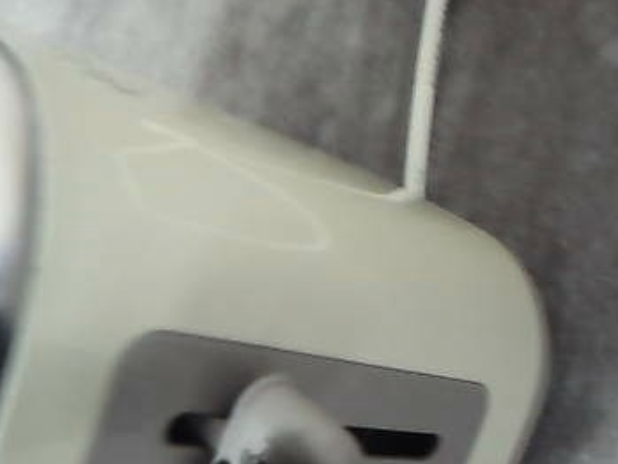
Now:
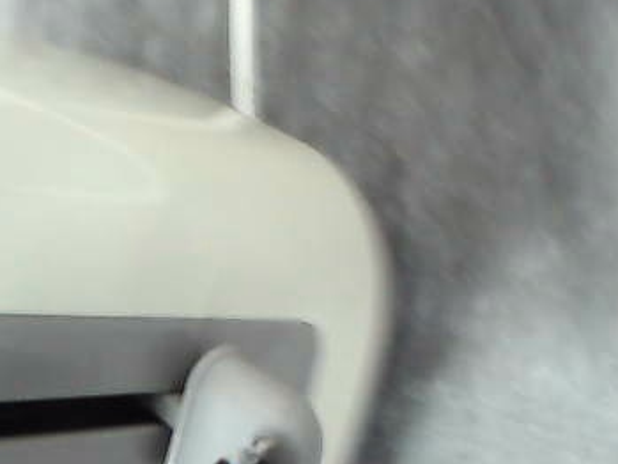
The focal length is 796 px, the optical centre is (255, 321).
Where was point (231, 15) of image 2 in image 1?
[409, 110]
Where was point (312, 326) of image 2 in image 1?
[483, 387]
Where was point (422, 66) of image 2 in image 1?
[592, 172]
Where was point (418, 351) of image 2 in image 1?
[566, 423]
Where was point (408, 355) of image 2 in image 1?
[555, 425]
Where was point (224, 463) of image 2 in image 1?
on the gripper
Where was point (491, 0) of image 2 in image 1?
out of view
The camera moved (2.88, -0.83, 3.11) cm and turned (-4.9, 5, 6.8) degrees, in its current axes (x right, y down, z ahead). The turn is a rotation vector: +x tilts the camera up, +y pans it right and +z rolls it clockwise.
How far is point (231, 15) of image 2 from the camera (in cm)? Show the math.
Match in image 1: (409, 110)
Lens distortion: small
Corrected for the turn = (409, 110) rotated by (4.9, -5, -6.8) degrees = (311, 25)
Parallax in x = 311 − 231 = 80 px
Pixels from centre = 311 − 255 = 56 px
Depth = (focal length × move right − pixels from centre × move ahead) ÷ parallax = (796 × 2.88 − 56 × 3.11) ÷ 80 = (2292.48 − 174.16) ÷ 80 = 2118.32 ÷ 80 = 26.5 cm
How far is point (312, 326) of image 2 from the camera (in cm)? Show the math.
Match in image 1: (483, 387)
Lens distortion: small
Corrected for the turn = (483, 387) rotated by (4.9, -5, -6.8) degrees = (411, 295)
Parallax in x = 411 − 312 = 99 px
Pixels from centre = 411 − 255 = 156 px
Depth = (focal length × move right − pixels from centre × move ahead) ÷ parallax = (796 × 2.88 − 156 × 3.11) ÷ 99 = (2292.48 − 485.16) ÷ 99 = 1807.32 ÷ 99 = 18.3 cm
